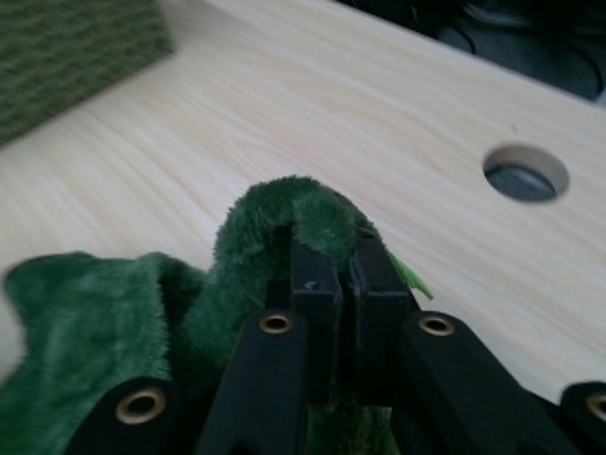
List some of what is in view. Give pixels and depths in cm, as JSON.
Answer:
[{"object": "woven basket", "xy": [6, 78], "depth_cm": 27.5}]

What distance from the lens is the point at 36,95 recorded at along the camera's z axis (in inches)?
11.57

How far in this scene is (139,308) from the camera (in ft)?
0.513

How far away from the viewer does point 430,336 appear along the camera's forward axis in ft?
0.227

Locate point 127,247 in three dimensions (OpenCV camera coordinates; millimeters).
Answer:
(-105, 12, 242)

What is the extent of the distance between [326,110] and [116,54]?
174 mm

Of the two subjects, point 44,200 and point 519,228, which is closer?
point 519,228

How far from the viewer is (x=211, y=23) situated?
0.377 meters

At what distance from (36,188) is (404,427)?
291 millimetres

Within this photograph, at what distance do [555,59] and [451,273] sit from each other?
151.5 cm

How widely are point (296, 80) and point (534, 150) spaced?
0.176 m

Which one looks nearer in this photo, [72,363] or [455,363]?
[455,363]

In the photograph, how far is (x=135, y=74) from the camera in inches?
13.37

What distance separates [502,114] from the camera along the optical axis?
28.6 centimetres

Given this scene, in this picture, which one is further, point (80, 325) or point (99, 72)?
point (99, 72)

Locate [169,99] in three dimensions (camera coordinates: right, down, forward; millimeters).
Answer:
(-105, -100, 318)

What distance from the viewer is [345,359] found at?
86 millimetres

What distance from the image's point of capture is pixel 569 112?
0.284m
